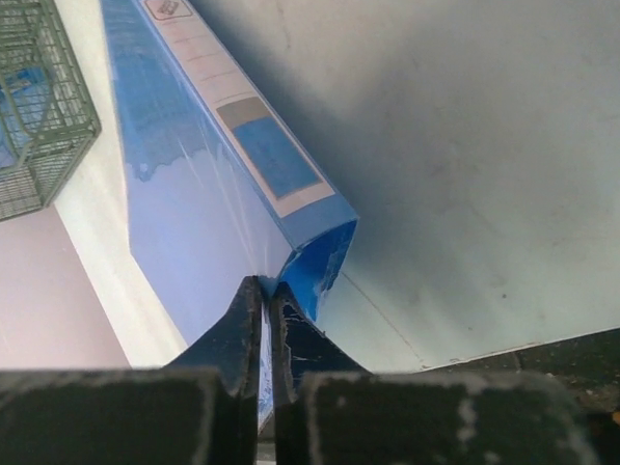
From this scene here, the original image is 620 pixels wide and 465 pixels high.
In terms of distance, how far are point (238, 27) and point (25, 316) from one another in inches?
21.01

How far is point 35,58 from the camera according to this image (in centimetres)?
34.9

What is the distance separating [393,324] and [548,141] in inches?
3.05

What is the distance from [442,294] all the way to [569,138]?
0.06 metres

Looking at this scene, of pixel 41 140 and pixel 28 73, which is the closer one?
pixel 41 140

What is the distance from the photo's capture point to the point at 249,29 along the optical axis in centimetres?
15.5

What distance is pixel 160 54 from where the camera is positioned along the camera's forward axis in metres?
0.15

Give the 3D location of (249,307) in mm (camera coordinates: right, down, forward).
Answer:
(-16, 20, 115)

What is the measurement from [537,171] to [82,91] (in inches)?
11.93

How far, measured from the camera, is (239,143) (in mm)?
123

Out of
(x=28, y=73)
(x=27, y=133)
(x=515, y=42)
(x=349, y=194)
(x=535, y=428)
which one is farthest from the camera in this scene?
(x=28, y=73)

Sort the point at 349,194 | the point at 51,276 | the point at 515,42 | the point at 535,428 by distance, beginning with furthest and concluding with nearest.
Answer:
the point at 51,276 → the point at 349,194 → the point at 515,42 → the point at 535,428

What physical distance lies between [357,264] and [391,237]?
20mm

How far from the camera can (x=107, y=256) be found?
1.359 ft

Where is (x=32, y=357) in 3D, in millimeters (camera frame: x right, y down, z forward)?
(-344, 155, 522)

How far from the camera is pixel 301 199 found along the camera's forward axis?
11.6cm

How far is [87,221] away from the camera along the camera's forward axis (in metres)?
0.43

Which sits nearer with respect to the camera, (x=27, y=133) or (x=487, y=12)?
(x=487, y=12)

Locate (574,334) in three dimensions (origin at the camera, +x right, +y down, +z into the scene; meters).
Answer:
(0.062, 0.024, 0.109)

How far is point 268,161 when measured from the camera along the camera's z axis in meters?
0.12

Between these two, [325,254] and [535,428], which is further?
[325,254]

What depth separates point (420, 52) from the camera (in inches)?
4.43

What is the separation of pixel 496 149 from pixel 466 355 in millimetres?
62
